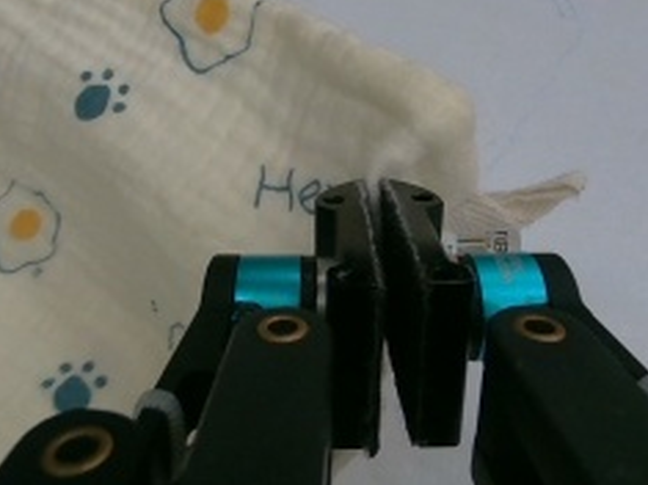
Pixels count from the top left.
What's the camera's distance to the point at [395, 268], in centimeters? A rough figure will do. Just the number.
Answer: 9
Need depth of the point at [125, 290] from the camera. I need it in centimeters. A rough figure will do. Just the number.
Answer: 16
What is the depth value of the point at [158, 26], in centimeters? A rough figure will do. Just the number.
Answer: 14
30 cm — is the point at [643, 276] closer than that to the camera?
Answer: Yes.
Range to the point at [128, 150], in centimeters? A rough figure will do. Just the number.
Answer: 12
